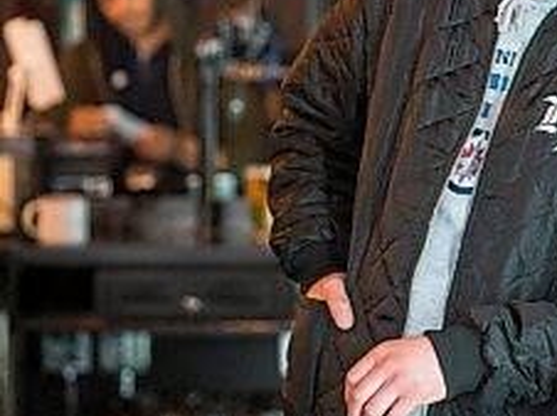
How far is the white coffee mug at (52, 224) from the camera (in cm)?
612.1
